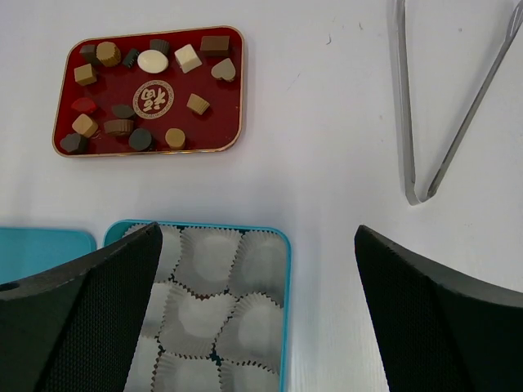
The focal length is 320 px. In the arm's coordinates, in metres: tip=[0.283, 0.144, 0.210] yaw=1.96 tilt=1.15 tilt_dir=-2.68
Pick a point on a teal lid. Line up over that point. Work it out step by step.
Teal lid: pixel (29, 251)
Where the gripper would land: (287, 259)
Offset right in the picture ~ -0.315 m
Offset up in the picture ~ 0.016 m
Picture right, in the arm's axes = (cos(yaw), sin(yaw)) = (cos(1.96), sin(1.96)) = (-0.379, 0.925)
Picture up, in the arm's axes = (-sin(yaw), cos(yaw)) = (-0.925, -0.379)
Move = offset right * picture right + offset up * picture up = -0.315 * (-0.379, 0.925) + 0.016 * (-0.925, -0.379) = (0.105, -0.297) m
New position = tip + move = (0.283, 0.144) + (0.105, -0.297) = (0.388, -0.153) m
Length of the move = sqrt(0.105**2 + (-0.297)**2) = 0.315 m
Already lined up (within 0.02 m)? 0.315 >= 0.02, so no
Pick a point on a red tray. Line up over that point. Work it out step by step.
Red tray: pixel (211, 132)
Where the gripper would land: (287, 259)
Offset right in the picture ~ -0.093 m
Offset up in the picture ~ 0.153 m
Picture right, in the arm's axes = (cos(yaw), sin(yaw)) = (cos(1.96), sin(1.96)) = (-0.379, 0.925)
Picture up, in the arm's axes = (-sin(yaw), cos(yaw)) = (-0.925, -0.379)
Move = offset right * picture right + offset up * picture up = -0.093 * (-0.379, 0.925) + 0.153 * (-0.925, -0.379) = (-0.106, -0.144) m
New position = tip + move = (0.283, 0.144) + (-0.106, -0.144) = (0.177, 0.000) m
Length of the move = sqrt((-0.106)**2 + (-0.144)**2) = 0.179 m
Already lined up (within 0.02 m)? 0.179 >= 0.02, so no
